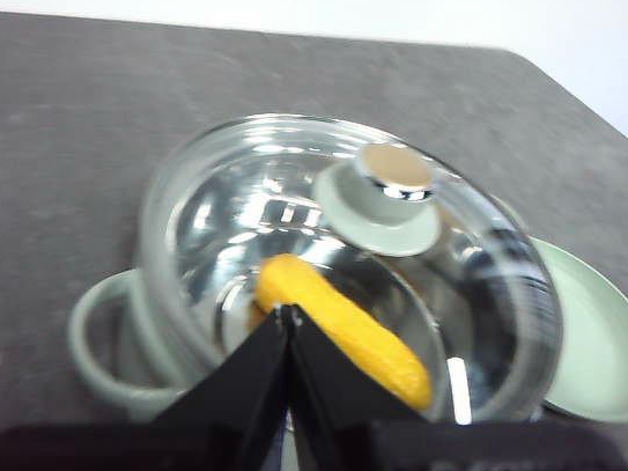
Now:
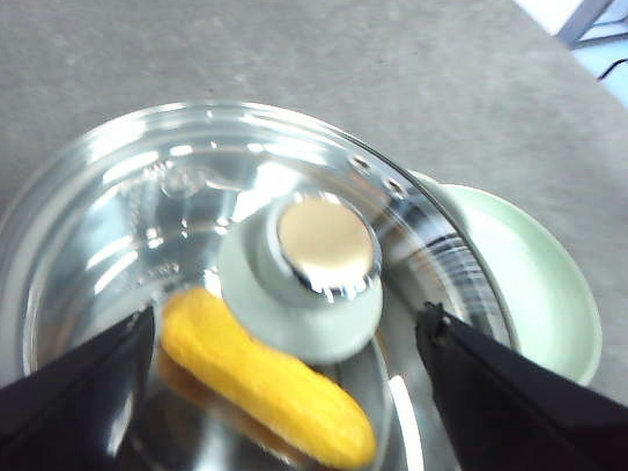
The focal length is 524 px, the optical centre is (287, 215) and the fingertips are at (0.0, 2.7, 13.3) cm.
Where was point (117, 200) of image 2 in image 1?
[241, 176]
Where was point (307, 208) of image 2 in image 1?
[385, 151]
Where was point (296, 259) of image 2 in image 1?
[376, 175]
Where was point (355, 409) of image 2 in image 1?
[413, 358]
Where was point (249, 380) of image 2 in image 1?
[324, 318]
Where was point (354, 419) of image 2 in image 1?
[411, 365]
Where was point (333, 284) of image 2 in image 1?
[402, 189]
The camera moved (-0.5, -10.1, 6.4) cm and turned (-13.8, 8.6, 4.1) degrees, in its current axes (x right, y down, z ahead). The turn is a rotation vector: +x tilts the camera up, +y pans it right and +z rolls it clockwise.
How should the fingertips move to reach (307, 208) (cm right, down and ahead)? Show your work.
In image 1: (385, 151)
Lens distortion: small
Without the rotation = (385, 151) rotated by (13.8, -8.6, -4.1) degrees = (299, 14)
Parallax in y = 14 - 208 = -194 px
Pixels from centre = 14 - 215 = -201 px
Depth = (focal length * move down - pixels from centre * move ahead) / parallax = (524 * (-10.1) - (-201) * 6.4) / (-194) = (-5292.4 - (-1286.4)) / (-194) = -4006 / (-194) = 20.6 cm
Right of the camera = (x - centre x) * depth / focal length = (307 - 287) * 20.6 / 524 = 0.8 cm
Down from the camera = (y - centre y) * depth / focal length = (208 - 215) * 20.6 / 524 = -0.3 cm
Offset = (right, down, depth) - fingertips = (0.8, -0.3, 20.6) - (0.0, 2.7, 13.3) = (0.8, -3.0, 7.3) cm
Between the fingers? no
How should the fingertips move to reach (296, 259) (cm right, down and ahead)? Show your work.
In image 1: (376, 175)
Lens distortion: small
Without the rotation = (376, 175) rotated by (13.8, -8.6, -4.1) degrees = (291, 41)
Parallax in y = 41 - 259 = -218 px
Pixels from centre = 41 - 215 = -174 px
Depth = (focal length * move down - pixels from centre * move ahead) / parallax = (524 * (-10.1) - (-174) * 6.4) / (-218) = (-5292.4 - (-1113.6)) / (-218) = -4178.8 / (-218) = 19.2 cm
Right of the camera = (x - centre x) * depth / focal length = (296 - 287) * 19.2 / 524 = 0.3 cm
Down from the camera = (y - centre y) * depth / focal length = (259 - 215) * 19.2 / 524 = 1.6 cm
Offset = (right, down, depth) - fingertips = (0.3, 1.6, 19.2) - (0.0, 2.7, 13.3) = (0.3, -1.1, 5.9) cm
Between the fingers? no
